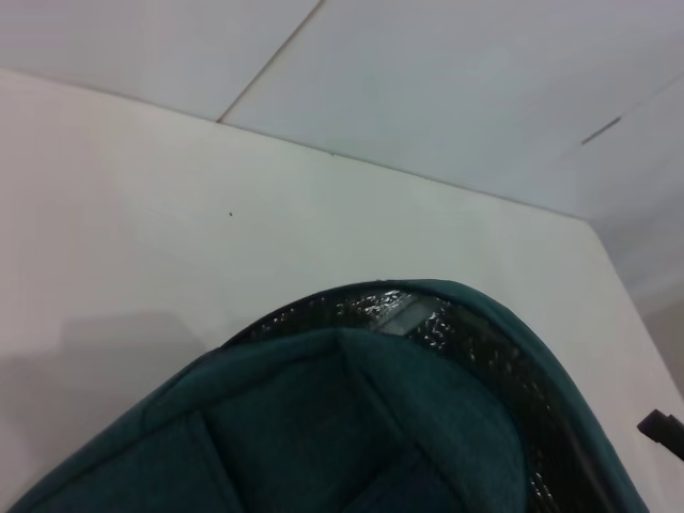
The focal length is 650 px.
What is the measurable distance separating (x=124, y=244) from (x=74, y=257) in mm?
32

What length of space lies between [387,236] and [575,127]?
0.232 metres

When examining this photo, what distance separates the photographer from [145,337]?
13.70 inches

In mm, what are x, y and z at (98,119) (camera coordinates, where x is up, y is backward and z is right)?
(86, -403, -145)

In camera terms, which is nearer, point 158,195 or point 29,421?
point 29,421

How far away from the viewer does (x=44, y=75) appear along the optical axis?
38.9 centimetres

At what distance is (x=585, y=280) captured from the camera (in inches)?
30.97

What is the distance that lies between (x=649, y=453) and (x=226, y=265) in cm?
51.1

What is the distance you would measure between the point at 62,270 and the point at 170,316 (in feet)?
0.203

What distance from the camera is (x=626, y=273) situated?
3.939 feet

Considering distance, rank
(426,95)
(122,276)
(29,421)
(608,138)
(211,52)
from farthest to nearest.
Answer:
(608,138)
(426,95)
(211,52)
(122,276)
(29,421)

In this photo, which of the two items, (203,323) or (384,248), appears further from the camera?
(384,248)

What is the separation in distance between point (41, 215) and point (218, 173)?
0.135m

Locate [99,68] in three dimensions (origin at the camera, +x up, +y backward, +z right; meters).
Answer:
(0.115, -0.398, -0.142)

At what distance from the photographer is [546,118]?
60.4 cm

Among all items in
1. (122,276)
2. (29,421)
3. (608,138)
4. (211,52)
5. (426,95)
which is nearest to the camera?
(29,421)

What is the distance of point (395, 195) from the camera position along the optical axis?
59.5cm

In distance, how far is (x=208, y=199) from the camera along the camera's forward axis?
1.416ft

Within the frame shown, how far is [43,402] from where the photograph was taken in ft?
0.972

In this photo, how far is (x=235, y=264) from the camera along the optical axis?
41.9cm

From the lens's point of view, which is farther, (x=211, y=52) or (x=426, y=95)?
(x=426, y=95)

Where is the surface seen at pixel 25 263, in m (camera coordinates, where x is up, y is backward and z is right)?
(-0.002, -0.323, -0.152)

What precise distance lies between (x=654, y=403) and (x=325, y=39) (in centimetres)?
57.2
